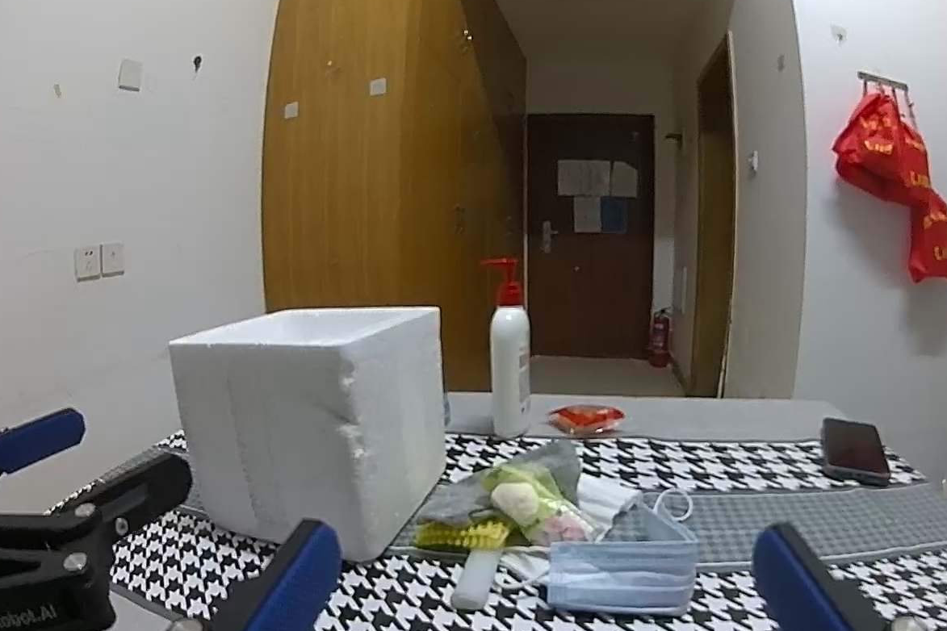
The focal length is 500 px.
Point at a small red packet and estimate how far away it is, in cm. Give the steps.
Position in the image: (578, 421)
Endpoints: (550, 420), (620, 420)
Span in pixels = 620 - 550 = 70 px
Physical span ≈ 8.4 cm
Depth = focal length · physical span / span in pixels = 500 · 8.4 / 70 = 60.0 cm
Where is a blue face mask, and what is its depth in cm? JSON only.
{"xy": [650, 574], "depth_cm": 27.6}
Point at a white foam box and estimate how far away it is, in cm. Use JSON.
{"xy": [309, 414], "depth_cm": 29.1}
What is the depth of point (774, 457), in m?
0.493
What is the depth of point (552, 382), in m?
3.415
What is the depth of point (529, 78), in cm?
356.8
